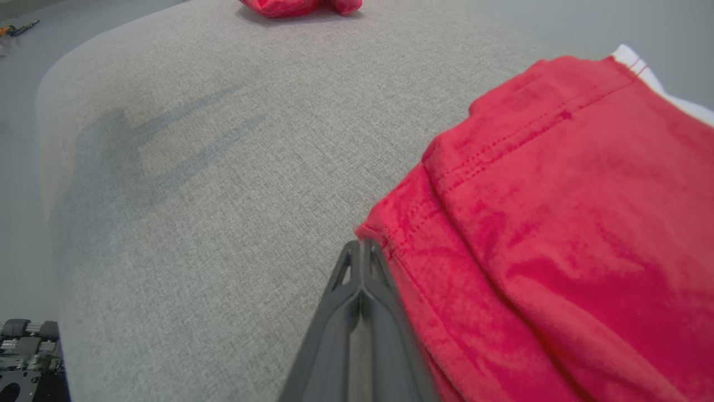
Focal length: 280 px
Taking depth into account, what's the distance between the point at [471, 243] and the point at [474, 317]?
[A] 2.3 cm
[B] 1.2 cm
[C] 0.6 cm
[A] 2.3 cm
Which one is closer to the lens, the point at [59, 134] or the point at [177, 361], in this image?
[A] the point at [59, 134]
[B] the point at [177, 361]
[B] the point at [177, 361]
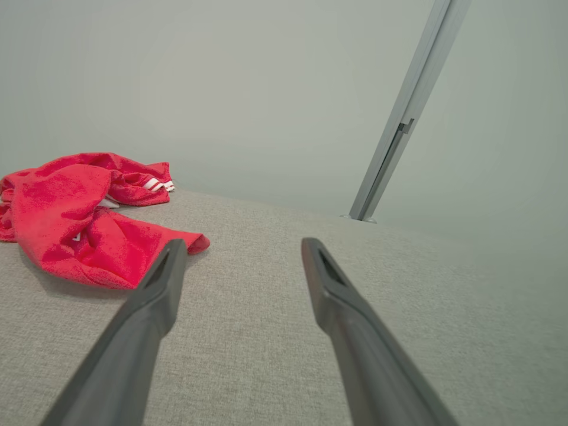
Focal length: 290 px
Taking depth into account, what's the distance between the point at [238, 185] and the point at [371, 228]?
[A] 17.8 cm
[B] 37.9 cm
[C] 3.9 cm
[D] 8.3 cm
[B] 37.9 cm
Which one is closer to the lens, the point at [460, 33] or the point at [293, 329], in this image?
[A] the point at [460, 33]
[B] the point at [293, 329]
[B] the point at [293, 329]
